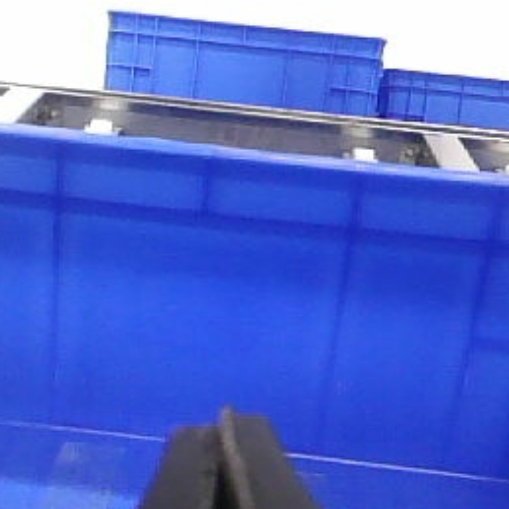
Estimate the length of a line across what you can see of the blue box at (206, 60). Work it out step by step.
True size: about 42.4 cm
Endpoints: (109, 50), (380, 78)
Apparent size = sqrt((380 - 109)^2 + (78 - 50)^2) = 272 px
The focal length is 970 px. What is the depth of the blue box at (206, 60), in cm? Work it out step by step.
Depth = focal length * true size / apparent size = 970 * 42.4 / 272 = 151.2 cm
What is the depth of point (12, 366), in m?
0.49
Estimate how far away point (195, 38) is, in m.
1.50
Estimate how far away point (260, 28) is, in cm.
149.6
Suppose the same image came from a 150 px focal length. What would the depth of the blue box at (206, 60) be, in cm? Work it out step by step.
Depth = focal length * true size / apparent size = 150 * 42.4 / 272 = 23.4 cm
